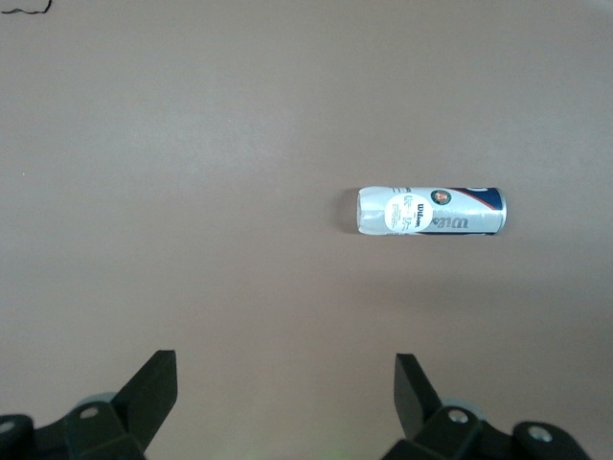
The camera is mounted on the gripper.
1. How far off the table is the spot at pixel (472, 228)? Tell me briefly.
It's 0.067 metres up.
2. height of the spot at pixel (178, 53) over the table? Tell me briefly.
It's 0.000 metres up.
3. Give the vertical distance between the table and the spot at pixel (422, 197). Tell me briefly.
It's 0.068 metres up.
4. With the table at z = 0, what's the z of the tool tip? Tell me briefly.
I'd estimate 0.468 metres.
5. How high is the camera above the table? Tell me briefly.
The camera is at 0.622 metres.
